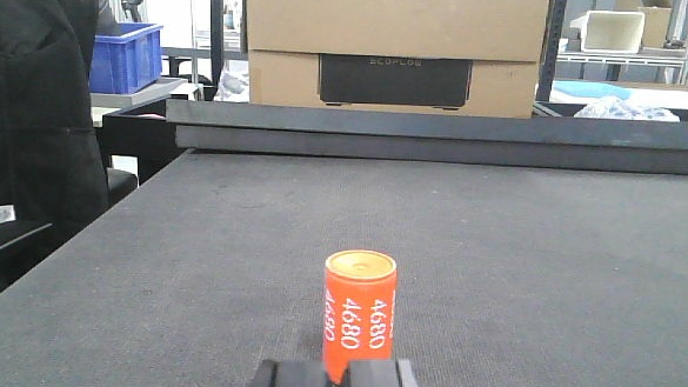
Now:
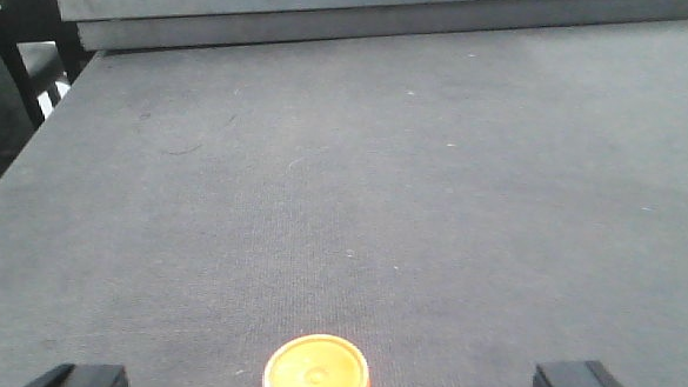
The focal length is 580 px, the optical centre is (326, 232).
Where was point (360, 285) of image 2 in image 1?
hidden
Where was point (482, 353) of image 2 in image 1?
[478, 326]
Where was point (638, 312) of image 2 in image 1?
[603, 317]
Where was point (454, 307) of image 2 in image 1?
[458, 302]
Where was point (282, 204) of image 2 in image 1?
[328, 239]
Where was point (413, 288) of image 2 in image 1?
[427, 290]
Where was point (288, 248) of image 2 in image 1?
hidden
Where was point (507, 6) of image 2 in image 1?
[514, 145]
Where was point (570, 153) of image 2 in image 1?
[560, 234]
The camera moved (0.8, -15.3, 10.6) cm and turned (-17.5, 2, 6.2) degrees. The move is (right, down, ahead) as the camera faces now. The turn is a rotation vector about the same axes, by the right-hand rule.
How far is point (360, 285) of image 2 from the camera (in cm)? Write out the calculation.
Match in image 1: hidden, so can't triangulate
Depth ~ 40.2 cm
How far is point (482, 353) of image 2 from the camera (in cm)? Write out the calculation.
Match in image 1: (478, 326)
Lens distortion: small
With the camera's turn undone = (478, 326) rotated by (17.5, -2, -6.2) degrees = (456, 132)
Shift in y = 132 - 353 = -221 px
Pixels from centre = 132 - 232 = -100 px
Depth = (focal length * move down - pixels from centre * move ahead) / shift = (580 * (-15.3) - (-100) * 10.6) / (-221) = (-8874 - (-1060)) / (-221) = -7814 / (-221) = 35.4 cm
